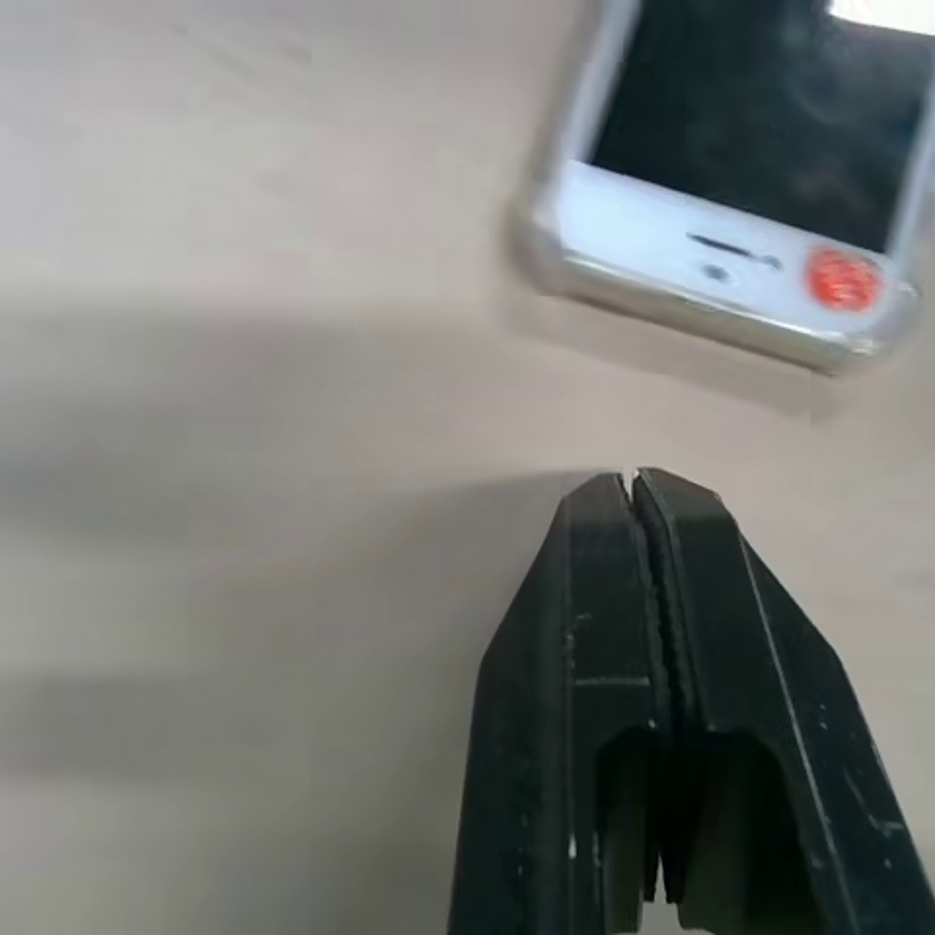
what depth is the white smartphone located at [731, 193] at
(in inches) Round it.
I'd estimate 5in.
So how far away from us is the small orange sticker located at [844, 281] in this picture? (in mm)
114mm, roughly.
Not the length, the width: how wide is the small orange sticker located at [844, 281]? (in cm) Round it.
I'd put it at 1cm.
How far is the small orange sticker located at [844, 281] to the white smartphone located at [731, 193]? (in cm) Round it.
Around 2cm, point to point.
